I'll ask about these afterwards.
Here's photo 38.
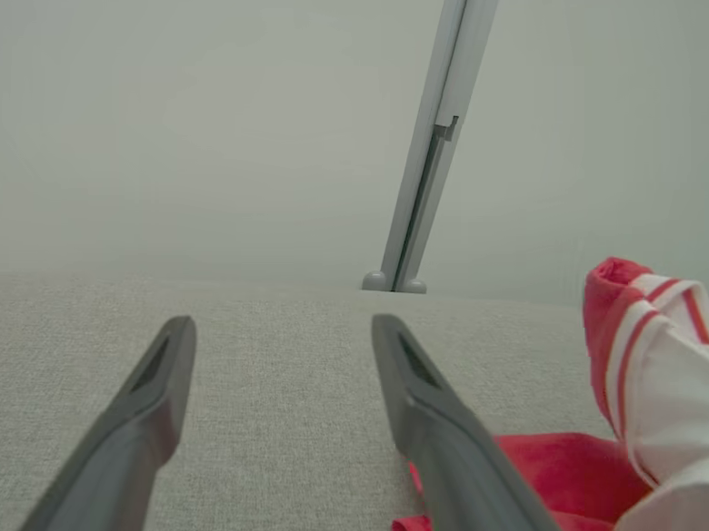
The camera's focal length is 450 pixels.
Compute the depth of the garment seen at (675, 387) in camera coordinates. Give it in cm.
16 cm.
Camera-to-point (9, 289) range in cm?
35 cm.
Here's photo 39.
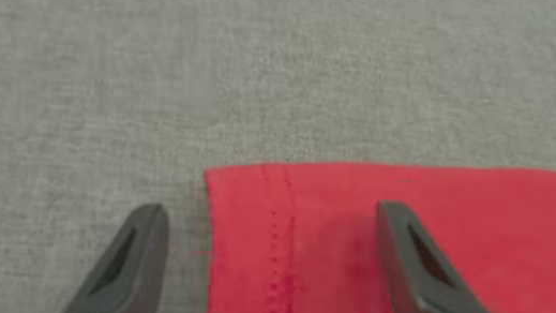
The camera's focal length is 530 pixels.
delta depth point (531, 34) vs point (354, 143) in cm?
5 cm.
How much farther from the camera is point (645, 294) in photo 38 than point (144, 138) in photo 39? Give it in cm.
5 cm.
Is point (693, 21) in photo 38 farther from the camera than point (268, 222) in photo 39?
Yes.
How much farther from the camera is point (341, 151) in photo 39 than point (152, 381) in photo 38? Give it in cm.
6 cm.
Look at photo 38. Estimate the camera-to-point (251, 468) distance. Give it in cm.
22 cm.
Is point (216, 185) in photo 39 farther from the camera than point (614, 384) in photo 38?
No.
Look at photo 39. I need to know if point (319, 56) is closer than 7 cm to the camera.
No.
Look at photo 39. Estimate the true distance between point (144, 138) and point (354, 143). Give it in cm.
5 cm.
